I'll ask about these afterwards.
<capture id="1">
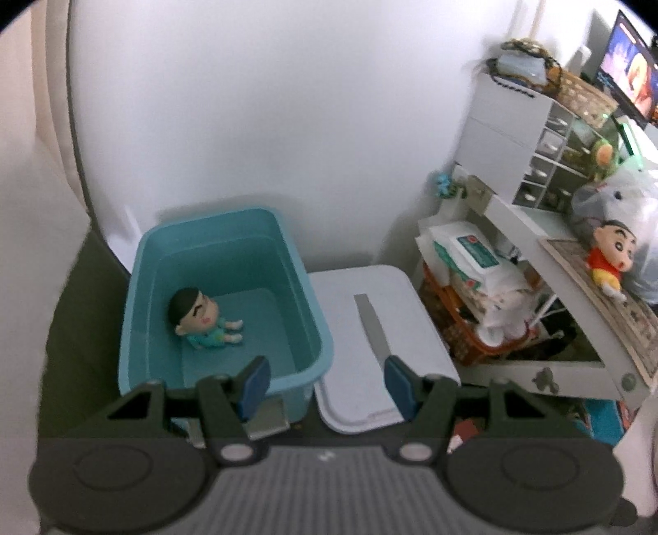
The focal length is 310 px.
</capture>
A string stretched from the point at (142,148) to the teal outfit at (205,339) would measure 29.3cm.
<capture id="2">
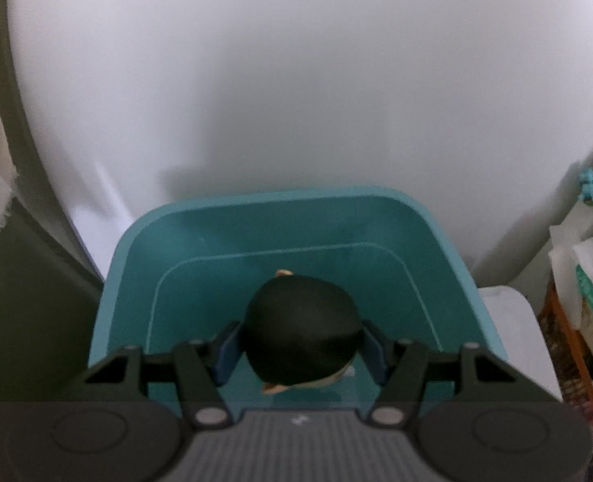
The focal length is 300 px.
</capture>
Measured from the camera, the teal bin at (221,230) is 23.1cm away.
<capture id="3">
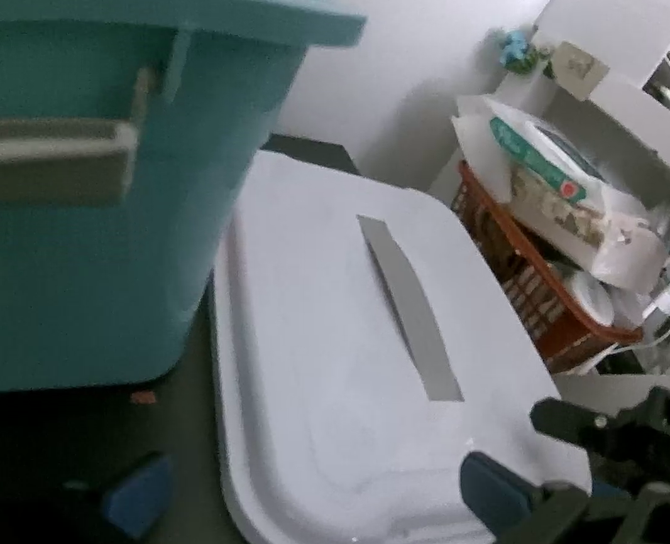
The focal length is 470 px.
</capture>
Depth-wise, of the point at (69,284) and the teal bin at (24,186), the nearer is the teal bin at (24,186).
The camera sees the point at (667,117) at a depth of 29.6cm.
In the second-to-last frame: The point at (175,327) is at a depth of 22.0cm.
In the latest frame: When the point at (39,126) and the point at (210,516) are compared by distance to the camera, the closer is the point at (39,126).
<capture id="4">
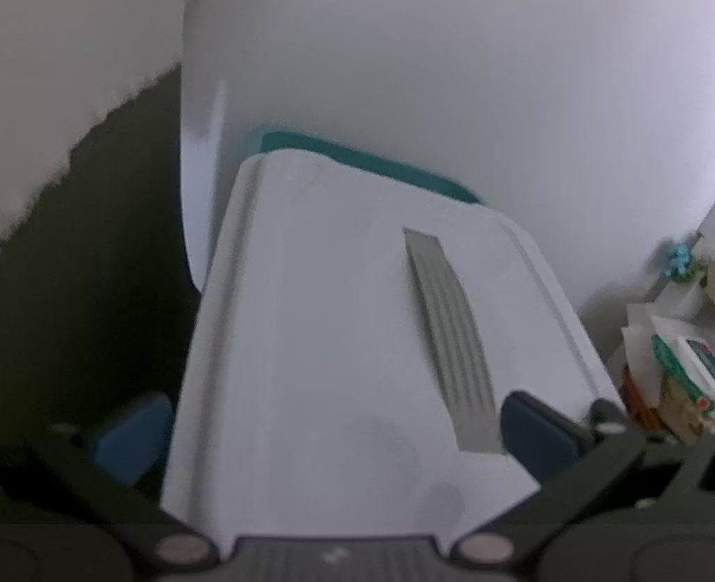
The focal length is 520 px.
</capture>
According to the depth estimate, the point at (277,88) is 43.8cm from the camera.
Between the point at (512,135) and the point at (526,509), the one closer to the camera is the point at (526,509).
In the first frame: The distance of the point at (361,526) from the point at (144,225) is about 51.9cm.
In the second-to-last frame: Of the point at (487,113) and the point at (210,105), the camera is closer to the point at (210,105).
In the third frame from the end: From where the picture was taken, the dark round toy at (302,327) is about 11.4cm away.
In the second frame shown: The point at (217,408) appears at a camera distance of 6.1cm.
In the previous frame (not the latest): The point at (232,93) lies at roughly 9.8cm from the camera.
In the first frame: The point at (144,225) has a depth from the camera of 43.0cm.
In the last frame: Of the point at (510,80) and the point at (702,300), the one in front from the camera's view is the point at (510,80).
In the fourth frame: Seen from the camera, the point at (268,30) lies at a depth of 40.7cm.
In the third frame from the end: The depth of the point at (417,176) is 30.5cm.
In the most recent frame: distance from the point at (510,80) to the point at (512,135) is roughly 5.6cm
